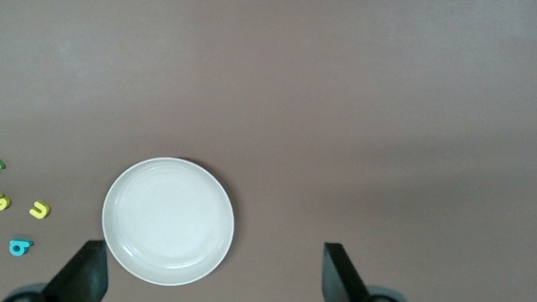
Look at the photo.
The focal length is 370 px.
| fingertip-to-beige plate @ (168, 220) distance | 42.8 centimeters |
